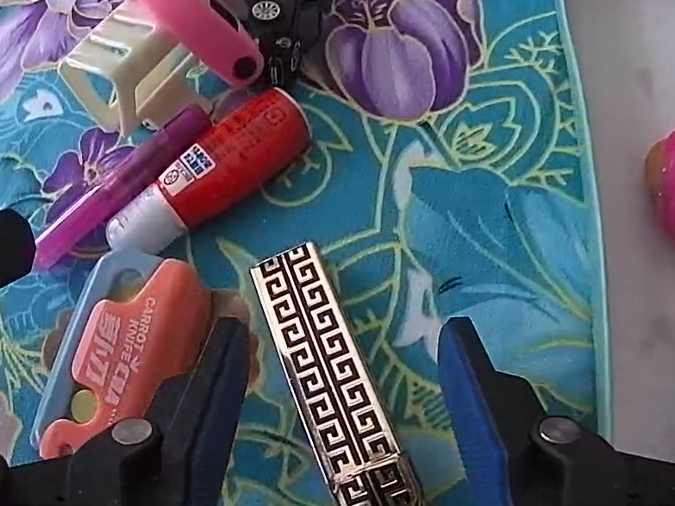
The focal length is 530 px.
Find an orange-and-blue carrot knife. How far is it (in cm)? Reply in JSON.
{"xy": [121, 349], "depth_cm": 13.3}
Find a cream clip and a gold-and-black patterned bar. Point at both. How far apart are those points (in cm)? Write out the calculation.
Cream clip: pixel (130, 73), depth ≈ 15.5 cm
Gold-and-black patterned bar: pixel (331, 384), depth ≈ 12.6 cm
Gap in the image plane ≈ 10.7 cm
Depth gap = 15.5 - 12.6 = 2.9 cm
Distance = √(gap in the image plane² + depth gap²) = √(10.7² + 2.9²) = 11.1 cm
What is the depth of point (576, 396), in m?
0.125
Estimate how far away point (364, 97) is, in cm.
19.0
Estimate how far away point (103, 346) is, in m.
0.134
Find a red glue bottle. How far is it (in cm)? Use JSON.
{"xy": [223, 169], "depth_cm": 16.1}
